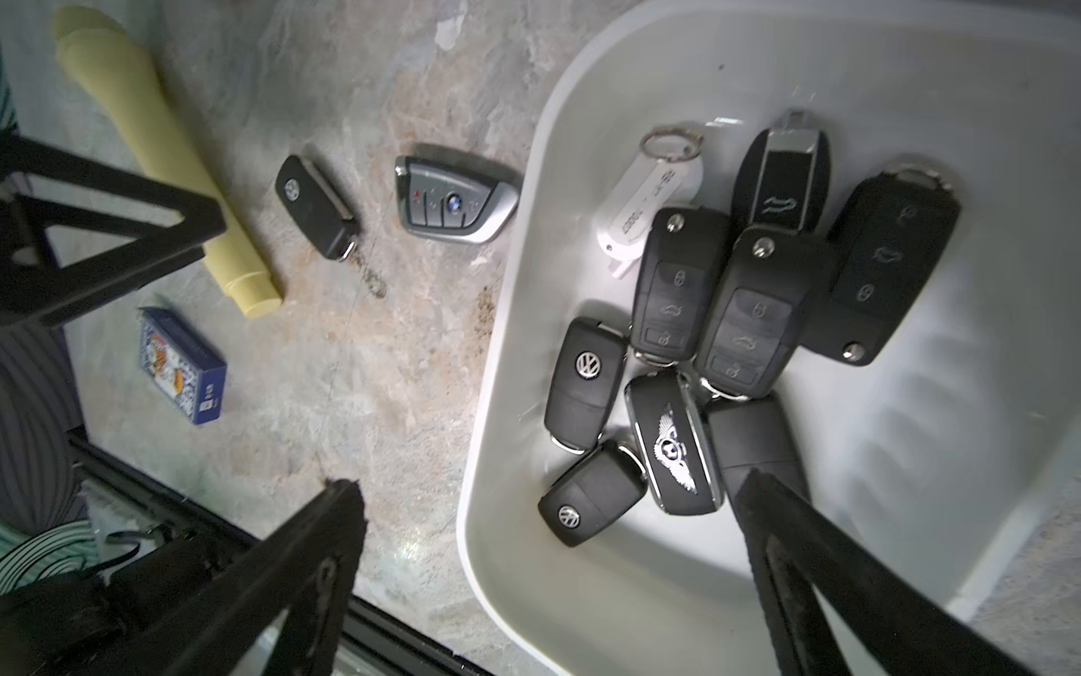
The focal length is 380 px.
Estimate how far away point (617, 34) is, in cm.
11.4
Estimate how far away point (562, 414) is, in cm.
20.4
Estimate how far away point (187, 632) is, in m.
0.055
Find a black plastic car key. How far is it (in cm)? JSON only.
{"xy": [598, 489], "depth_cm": 20.4}
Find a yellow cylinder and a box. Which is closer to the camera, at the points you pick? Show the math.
Yellow cylinder: pixel (99, 57), depth ≈ 25.6 cm
Box: pixel (178, 360), depth ≈ 32.3 cm
Comparison: 25.6 < 32.3
Answer: yellow cylinder
